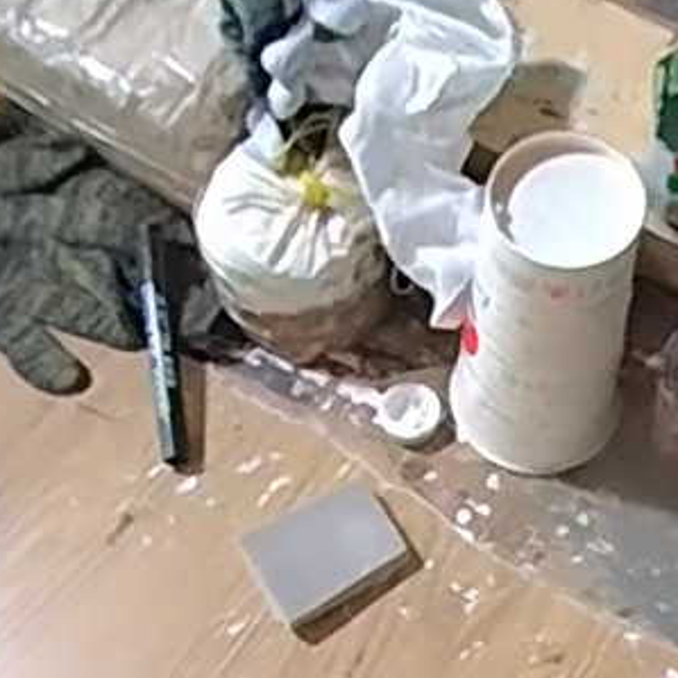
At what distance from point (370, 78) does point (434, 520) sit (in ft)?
0.675

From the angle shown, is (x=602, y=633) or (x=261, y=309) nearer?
(x=602, y=633)

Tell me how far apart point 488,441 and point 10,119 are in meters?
0.320

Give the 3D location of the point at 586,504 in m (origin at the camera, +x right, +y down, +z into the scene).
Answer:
(0.121, 0.080, 0.618)

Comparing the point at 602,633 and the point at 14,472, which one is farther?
the point at 14,472

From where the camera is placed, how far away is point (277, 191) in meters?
0.617

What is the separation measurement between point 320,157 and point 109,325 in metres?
0.153

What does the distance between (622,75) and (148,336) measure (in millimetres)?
271

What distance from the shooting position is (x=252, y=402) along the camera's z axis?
67.1 centimetres

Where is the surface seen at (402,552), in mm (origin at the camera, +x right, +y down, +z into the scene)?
(30, 101, 608)

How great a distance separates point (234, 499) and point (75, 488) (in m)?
0.079

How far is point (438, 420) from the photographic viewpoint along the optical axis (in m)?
0.647

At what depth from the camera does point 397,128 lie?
56.9 centimetres

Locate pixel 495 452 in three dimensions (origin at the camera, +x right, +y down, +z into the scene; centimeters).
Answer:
(7.7, 5.5, 63.0)

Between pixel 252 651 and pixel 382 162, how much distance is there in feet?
0.752

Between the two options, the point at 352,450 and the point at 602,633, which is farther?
the point at 352,450

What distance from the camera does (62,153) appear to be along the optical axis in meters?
0.725

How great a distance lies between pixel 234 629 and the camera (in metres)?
0.600

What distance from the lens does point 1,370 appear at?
2.278 ft

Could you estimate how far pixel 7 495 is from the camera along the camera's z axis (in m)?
0.661

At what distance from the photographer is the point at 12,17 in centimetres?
67.1
